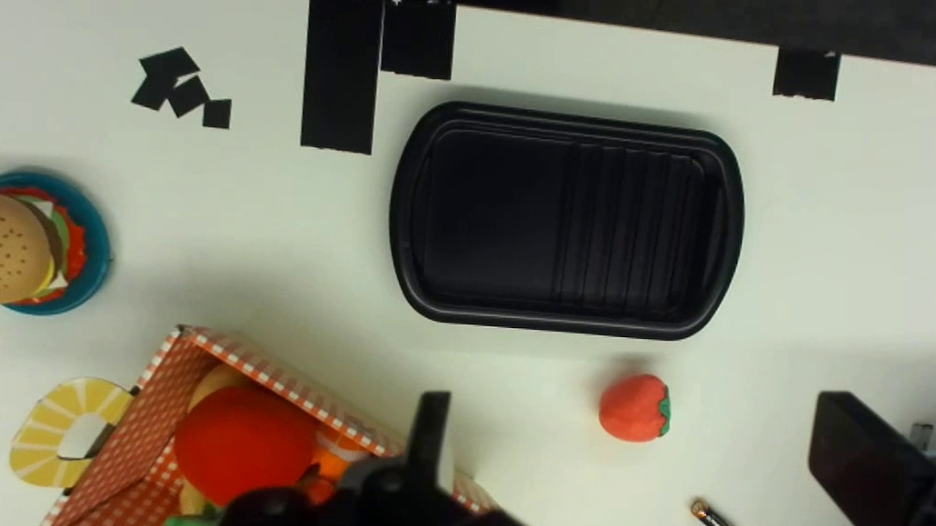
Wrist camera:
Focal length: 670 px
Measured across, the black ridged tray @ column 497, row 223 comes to 153 mm.
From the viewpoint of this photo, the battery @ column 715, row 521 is 568 mm away.
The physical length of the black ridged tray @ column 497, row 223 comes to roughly 256 mm.
